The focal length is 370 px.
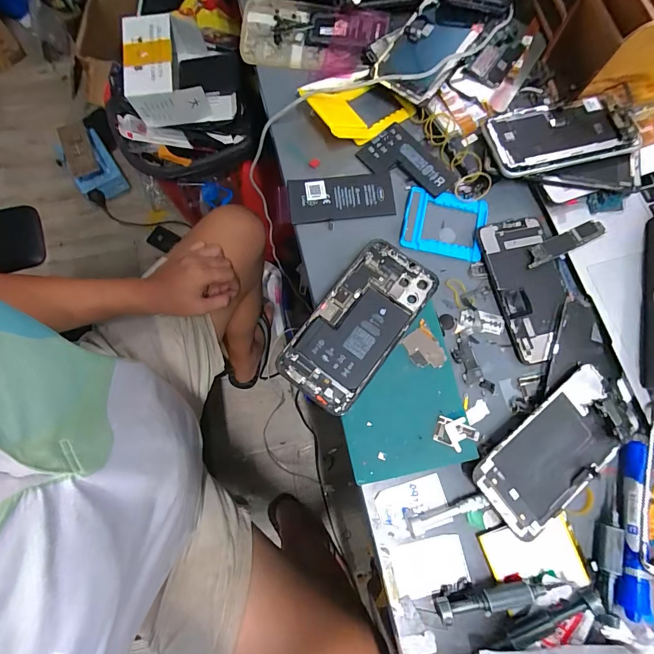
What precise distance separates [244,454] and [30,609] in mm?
833

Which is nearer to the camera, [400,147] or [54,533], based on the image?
[54,533]

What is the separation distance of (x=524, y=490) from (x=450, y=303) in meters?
0.176

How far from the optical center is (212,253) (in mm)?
581

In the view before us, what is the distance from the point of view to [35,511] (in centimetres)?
22.0

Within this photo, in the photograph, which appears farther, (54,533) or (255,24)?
(255,24)

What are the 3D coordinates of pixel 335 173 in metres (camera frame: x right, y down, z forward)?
(0.008, -0.163, 0.395)

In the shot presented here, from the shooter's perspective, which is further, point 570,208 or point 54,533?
point 570,208

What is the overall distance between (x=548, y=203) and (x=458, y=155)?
0.347 feet

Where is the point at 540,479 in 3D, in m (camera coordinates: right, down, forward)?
(0.181, 0.130, 0.313)

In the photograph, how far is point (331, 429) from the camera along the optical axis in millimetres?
1020

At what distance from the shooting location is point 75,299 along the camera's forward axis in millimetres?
492

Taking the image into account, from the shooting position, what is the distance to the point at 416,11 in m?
0.411

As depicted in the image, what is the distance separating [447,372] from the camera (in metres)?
0.331

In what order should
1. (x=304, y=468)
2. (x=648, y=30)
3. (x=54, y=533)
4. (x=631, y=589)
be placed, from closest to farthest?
(x=54, y=533) < (x=631, y=589) < (x=648, y=30) < (x=304, y=468)

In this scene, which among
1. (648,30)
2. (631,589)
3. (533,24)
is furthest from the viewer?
(533,24)

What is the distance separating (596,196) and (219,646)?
672 mm

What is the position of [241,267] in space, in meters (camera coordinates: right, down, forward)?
(-0.160, -0.110, 0.685)

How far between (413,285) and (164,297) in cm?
37.1

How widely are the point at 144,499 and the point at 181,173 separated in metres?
0.727

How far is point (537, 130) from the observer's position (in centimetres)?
38.6

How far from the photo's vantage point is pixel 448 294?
0.369m

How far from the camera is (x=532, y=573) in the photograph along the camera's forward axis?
30.2cm
